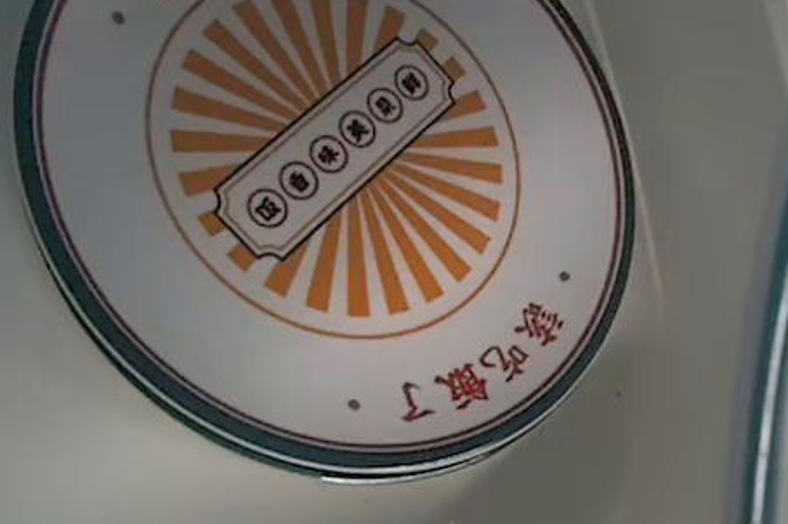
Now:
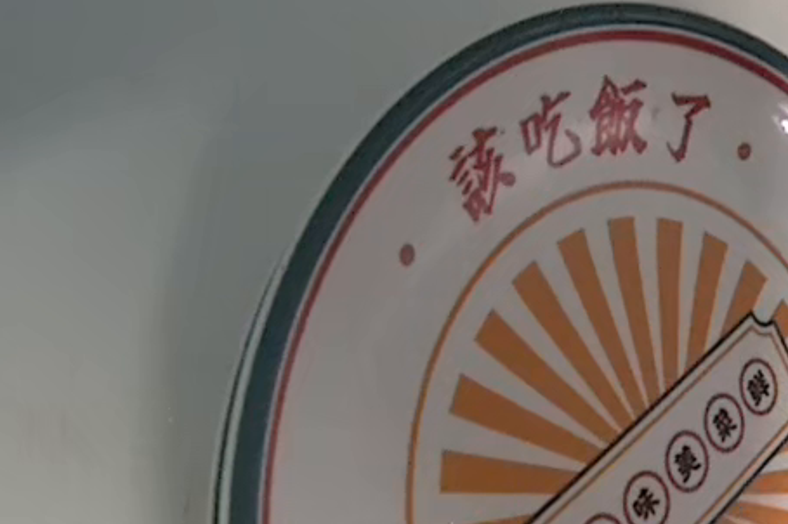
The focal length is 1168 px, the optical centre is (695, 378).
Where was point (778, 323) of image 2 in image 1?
[421, 42]
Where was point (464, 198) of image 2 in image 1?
out of view
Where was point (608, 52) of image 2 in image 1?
out of view
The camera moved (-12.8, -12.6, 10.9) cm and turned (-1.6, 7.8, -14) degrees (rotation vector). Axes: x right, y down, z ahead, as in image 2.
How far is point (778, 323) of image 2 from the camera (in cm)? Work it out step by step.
Same point in image 1: (421, 42)
Lens distortion: small, but non-square pixels can throw off triangulation
Depth by eye ≈ 25.3 cm
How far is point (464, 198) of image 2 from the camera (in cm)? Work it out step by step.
Same point in image 1: out of view, so can't triangulate
Depth by eye ≈ 19.9 cm
